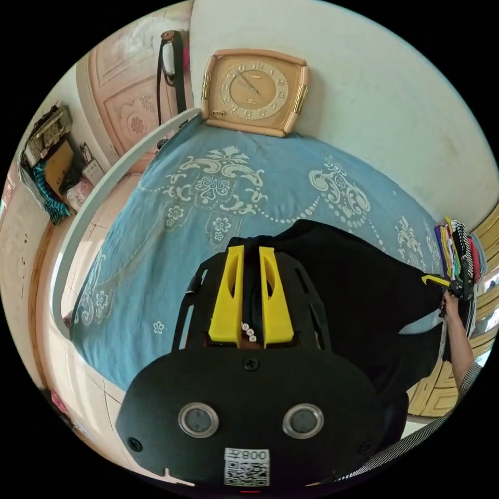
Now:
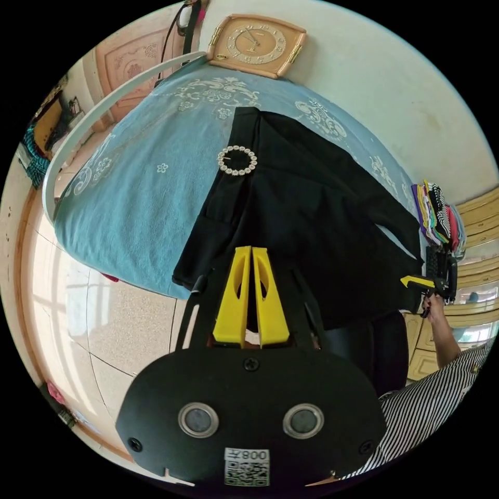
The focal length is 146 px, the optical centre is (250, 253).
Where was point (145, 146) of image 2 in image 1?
[136, 289]
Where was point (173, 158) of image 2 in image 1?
[167, 315]
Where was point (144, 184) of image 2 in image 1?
[146, 344]
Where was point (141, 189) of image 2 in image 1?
[144, 349]
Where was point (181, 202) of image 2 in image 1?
hidden
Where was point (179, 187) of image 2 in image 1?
hidden
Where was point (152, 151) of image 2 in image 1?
[144, 299]
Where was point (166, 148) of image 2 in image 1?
[158, 297]
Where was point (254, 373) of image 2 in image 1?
on the gripper
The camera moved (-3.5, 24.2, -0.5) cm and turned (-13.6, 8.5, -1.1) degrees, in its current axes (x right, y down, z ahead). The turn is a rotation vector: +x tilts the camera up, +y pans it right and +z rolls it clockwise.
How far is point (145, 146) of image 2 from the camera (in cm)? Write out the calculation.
Same point in image 1: (136, 289)
Lens distortion: too large to triangulate
Depth by eye ≈ 21.1 cm
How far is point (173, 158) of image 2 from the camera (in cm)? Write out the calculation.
Same point in image 1: (167, 315)
Lens distortion: too large to triangulate
Depth by eye ≈ 22.7 cm
